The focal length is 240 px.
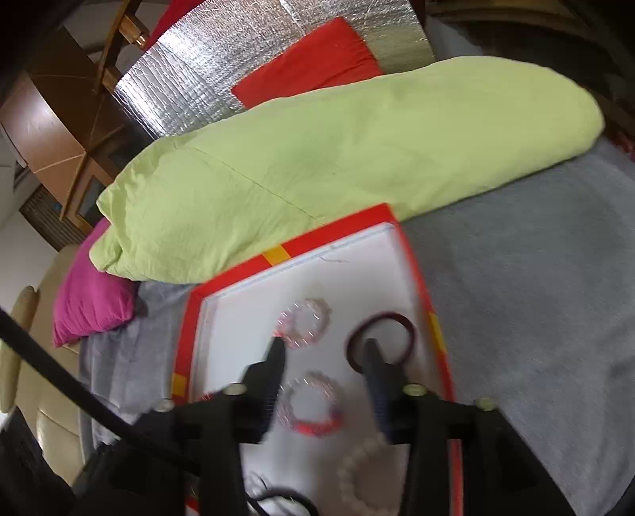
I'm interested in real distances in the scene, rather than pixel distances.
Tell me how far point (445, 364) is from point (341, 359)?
0.266ft

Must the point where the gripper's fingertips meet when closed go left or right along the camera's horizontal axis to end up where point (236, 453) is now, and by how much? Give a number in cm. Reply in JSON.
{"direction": "left", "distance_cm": 2.5}

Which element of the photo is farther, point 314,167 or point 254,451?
point 314,167

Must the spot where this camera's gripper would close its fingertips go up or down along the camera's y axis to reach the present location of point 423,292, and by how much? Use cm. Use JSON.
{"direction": "up", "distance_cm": 2.8}

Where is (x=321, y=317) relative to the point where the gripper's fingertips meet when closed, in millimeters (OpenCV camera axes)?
(-1, -4, 76)

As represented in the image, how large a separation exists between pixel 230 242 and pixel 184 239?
0.216ft

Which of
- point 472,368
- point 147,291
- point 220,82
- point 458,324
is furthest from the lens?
point 220,82

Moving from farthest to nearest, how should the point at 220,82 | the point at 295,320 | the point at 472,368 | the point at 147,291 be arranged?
1. the point at 220,82
2. the point at 147,291
3. the point at 295,320
4. the point at 472,368

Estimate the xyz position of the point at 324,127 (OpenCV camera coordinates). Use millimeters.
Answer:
(3, -147, 203)

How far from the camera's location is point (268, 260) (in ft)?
0.839

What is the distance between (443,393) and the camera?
125 mm

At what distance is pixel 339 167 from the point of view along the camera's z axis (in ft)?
0.703

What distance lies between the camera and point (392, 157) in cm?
19.3

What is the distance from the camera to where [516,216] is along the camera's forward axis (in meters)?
0.164

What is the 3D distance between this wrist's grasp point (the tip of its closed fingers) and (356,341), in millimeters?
52

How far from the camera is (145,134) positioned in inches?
24.39

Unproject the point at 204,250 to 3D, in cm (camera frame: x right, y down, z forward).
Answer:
(-15.0, -3.7, 28.7)

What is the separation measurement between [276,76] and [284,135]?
1.758 ft

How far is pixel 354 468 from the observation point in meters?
0.120

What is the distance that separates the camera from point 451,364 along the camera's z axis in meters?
0.138

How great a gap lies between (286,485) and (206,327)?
211mm

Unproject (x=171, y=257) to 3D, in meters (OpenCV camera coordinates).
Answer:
(-0.206, -0.031, 0.288)

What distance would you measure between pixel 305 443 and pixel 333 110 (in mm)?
292

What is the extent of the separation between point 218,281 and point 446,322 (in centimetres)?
25.0

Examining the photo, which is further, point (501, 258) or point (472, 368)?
point (501, 258)

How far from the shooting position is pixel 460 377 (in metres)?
0.130
